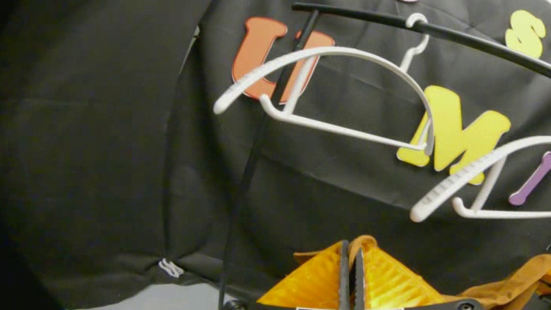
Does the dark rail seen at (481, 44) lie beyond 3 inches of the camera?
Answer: Yep.
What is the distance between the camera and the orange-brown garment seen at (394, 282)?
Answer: Looks like 8.7 centimeters.
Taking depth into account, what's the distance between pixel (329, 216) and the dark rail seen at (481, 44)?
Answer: About 73.7 centimeters apart.
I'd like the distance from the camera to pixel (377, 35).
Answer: It's about 60.7 centimeters away.
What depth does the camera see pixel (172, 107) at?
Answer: 83.2 centimeters.
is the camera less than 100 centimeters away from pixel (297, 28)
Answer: Yep.
